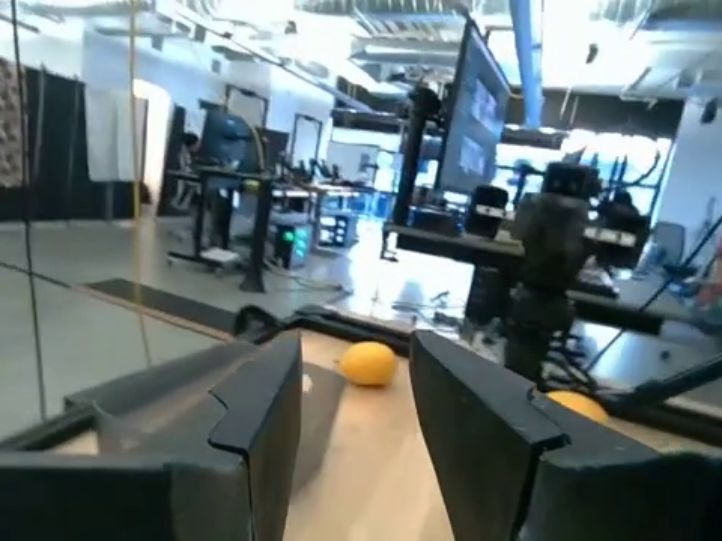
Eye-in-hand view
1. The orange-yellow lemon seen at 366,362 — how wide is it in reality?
7.5 cm
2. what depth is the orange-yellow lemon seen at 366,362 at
63.3 cm
